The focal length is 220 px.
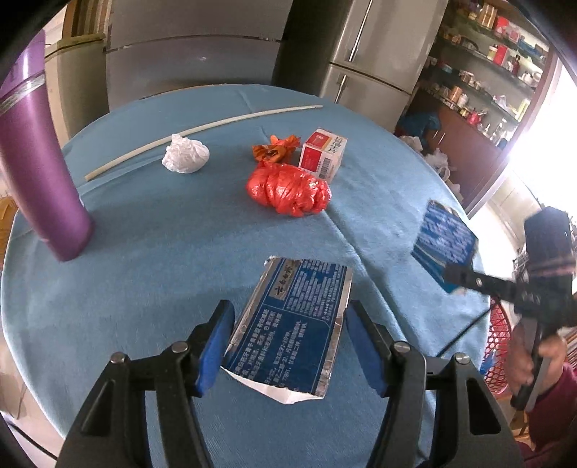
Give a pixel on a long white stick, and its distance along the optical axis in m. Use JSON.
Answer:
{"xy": [202, 127], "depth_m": 0.289}

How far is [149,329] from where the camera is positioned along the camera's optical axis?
12.0 centimetres

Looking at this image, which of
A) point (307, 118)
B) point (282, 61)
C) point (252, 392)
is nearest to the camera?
point (252, 392)

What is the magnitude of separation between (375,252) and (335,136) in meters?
0.17

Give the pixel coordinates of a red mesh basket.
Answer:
[499, 345]

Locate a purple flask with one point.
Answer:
(40, 161)

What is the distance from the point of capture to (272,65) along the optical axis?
0.56 meters

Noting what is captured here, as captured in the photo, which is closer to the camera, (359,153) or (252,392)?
(252,392)

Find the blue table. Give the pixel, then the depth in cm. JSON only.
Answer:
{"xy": [145, 270], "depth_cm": 14.4}

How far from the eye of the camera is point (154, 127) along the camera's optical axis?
0.27 m

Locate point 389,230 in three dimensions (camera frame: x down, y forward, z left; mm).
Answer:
(-18, 238, -119)

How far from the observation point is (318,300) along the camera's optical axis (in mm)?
116

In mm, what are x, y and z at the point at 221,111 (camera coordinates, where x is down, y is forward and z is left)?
(-251, 343, 123)

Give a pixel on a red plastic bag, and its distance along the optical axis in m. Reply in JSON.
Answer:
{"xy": [289, 193], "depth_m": 0.196}

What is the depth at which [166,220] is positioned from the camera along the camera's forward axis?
17.5cm

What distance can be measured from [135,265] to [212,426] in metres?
0.13

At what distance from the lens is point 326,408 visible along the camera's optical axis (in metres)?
0.12

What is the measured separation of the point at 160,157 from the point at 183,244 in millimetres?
146

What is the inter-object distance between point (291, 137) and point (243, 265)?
203 millimetres

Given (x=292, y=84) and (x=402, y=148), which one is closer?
(x=402, y=148)

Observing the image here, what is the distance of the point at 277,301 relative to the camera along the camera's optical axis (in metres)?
0.12

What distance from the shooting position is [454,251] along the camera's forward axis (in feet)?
0.53

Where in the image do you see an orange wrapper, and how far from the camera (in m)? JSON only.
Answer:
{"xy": [276, 151], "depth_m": 0.261}
